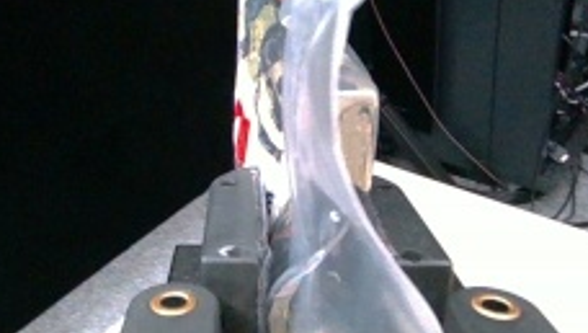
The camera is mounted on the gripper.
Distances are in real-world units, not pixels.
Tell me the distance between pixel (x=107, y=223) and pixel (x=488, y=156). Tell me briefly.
Around 913 mm, point to point.
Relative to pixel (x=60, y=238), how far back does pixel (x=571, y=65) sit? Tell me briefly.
About 483 mm further away.
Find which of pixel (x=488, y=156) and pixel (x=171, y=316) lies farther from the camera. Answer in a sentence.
The more distant is pixel (x=488, y=156).
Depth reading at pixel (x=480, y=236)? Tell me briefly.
Around 435 mm.
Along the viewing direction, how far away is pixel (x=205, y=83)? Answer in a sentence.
The camera is 1094 mm from pixel (x=205, y=83).
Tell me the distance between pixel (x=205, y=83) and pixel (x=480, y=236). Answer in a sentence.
It comes to 762 mm.
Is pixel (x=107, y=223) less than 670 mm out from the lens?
No
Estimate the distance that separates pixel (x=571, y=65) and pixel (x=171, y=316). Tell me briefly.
Estimated: 1569 mm.
